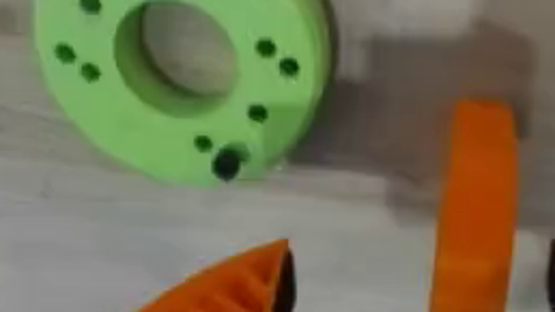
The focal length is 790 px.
which farther the spot at pixel (409, 29) or the spot at pixel (50, 149) = spot at pixel (50, 149)
which farther the spot at pixel (553, 162) or the spot at pixel (145, 196) = spot at pixel (145, 196)
which farther the spot at pixel (41, 242) or the spot at pixel (547, 151) = spot at pixel (41, 242)
depth reading for the spot at pixel (257, 16) (mm) = 236
